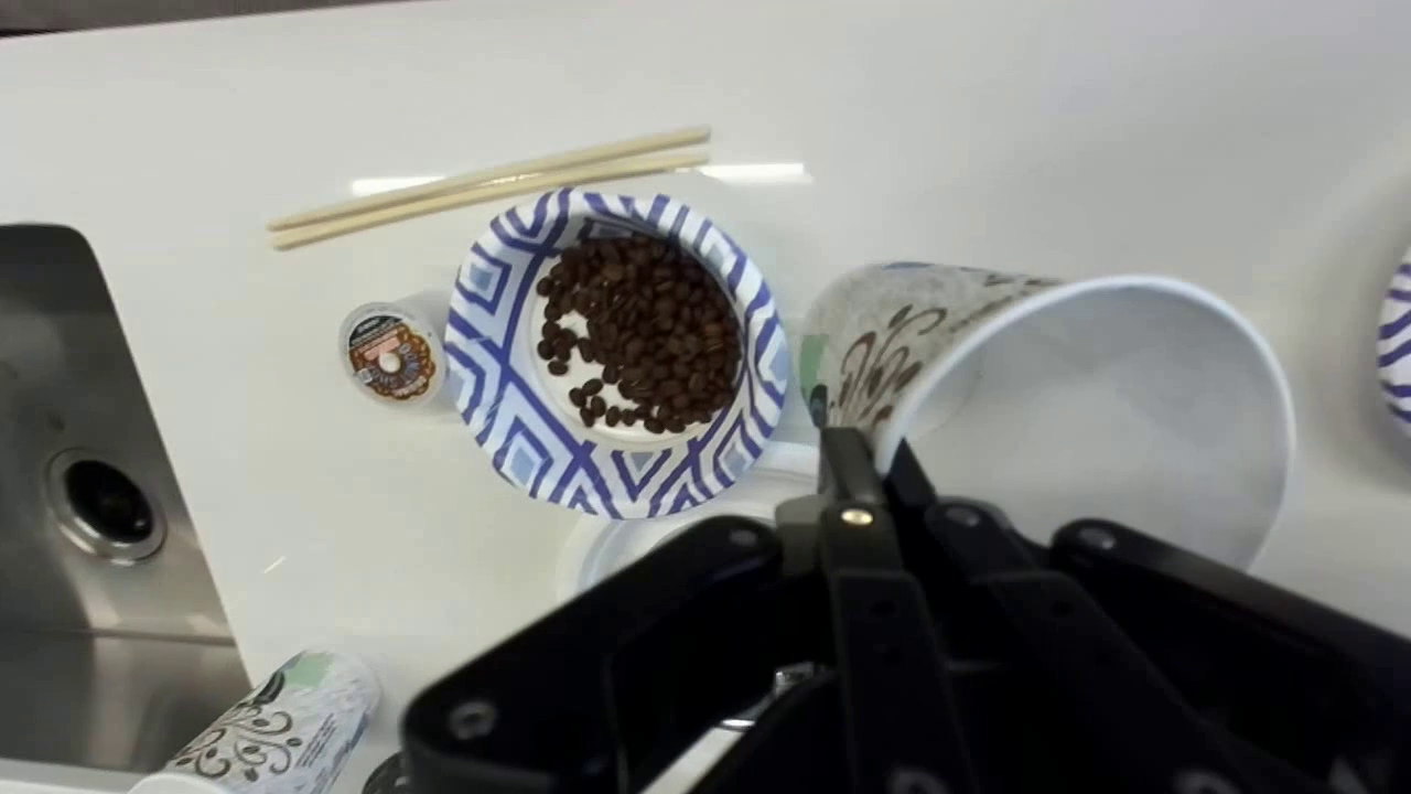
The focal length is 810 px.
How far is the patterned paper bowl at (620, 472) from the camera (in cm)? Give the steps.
Actual span ≈ 14.3 cm
Opposite edges: (605, 516), (629, 198)
Span in pixels = √((629 − 605)² + (516 − 198)²) = 319 px
Depth = focal length × actual span ÷ span in pixels = 810 × 14.3 ÷ 319 = 36.3 cm
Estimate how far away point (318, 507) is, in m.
0.451
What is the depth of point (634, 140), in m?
0.345
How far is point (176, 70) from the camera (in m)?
0.368
